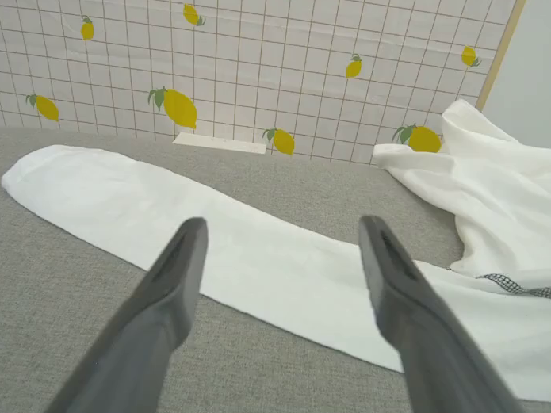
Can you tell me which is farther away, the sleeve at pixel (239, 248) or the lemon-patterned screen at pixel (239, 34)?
lemon-patterned screen

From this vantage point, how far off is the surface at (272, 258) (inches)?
10.8

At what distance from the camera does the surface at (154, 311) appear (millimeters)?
77

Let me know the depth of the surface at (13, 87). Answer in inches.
36.8

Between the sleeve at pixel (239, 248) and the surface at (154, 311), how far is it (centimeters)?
20.3

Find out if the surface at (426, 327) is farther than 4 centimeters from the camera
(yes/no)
yes

